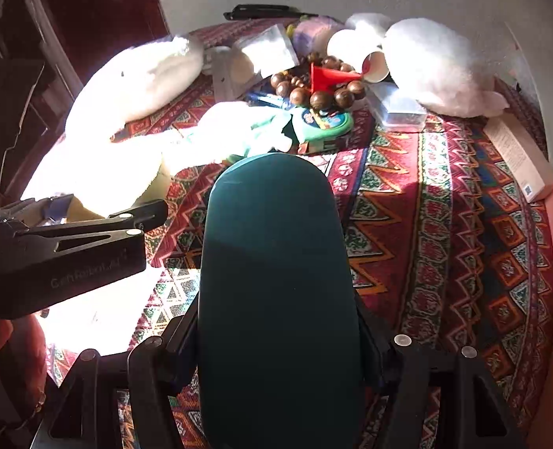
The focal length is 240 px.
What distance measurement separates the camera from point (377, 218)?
17.7 cm

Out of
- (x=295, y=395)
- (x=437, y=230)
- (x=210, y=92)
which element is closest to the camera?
(x=295, y=395)

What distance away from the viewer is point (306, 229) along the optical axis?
0.320 feet

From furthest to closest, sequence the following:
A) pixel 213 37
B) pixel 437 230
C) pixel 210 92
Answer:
pixel 213 37
pixel 210 92
pixel 437 230

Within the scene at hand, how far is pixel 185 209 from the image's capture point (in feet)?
0.663

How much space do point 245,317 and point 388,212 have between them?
0.147 m

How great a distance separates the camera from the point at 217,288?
0.086 meters

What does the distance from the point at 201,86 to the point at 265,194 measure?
0.297 meters

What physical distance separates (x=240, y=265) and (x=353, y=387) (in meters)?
0.062

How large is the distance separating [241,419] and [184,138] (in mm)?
265

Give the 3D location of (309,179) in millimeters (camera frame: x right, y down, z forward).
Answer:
(15, -21, 110)

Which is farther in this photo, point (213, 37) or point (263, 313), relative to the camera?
point (213, 37)

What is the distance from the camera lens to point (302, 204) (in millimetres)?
103

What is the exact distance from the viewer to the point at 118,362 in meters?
0.059

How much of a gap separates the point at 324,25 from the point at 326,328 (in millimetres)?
351

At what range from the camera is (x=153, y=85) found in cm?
26.4

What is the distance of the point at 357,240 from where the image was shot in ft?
0.560

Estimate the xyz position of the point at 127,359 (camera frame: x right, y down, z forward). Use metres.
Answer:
(-0.049, 0.043, 0.059)

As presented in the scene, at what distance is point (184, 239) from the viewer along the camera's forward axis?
0.188 m

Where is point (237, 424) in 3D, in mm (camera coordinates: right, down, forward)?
(-14, 67, 60)

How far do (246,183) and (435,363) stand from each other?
0.105 metres

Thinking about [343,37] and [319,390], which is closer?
[319,390]
